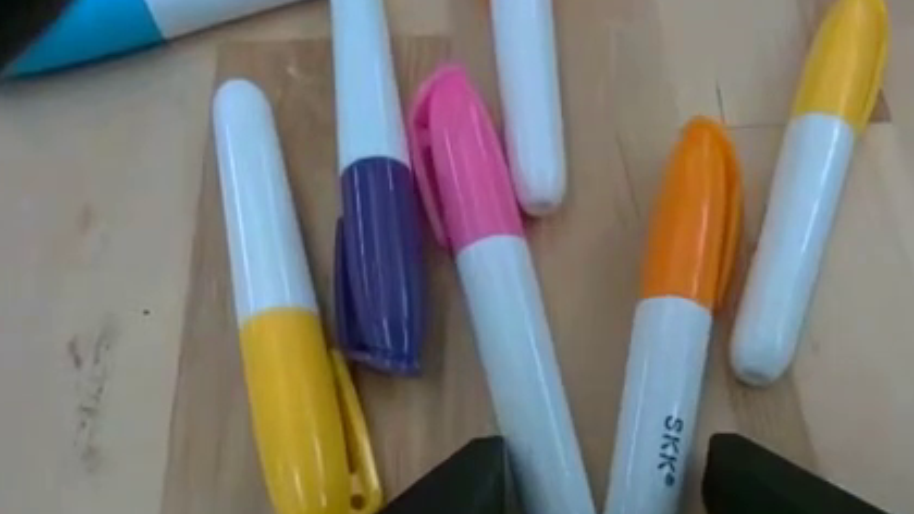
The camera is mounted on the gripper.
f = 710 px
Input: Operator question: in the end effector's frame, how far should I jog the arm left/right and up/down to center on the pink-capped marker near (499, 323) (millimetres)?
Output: left: 18 millimetres; up: 22 millimetres
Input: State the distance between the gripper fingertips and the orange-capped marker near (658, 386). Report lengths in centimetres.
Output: 1.5 centimetres
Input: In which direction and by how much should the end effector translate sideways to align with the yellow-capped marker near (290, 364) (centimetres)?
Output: left: 4.8 centimetres
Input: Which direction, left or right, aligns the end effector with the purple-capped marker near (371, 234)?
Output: left
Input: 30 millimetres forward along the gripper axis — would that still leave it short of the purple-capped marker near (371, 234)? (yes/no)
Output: no
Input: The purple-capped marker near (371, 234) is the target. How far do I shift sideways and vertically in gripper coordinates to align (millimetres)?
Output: left: 39 millimetres; up: 34 millimetres
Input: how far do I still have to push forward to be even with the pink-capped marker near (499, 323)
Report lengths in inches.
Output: 0.3 inches
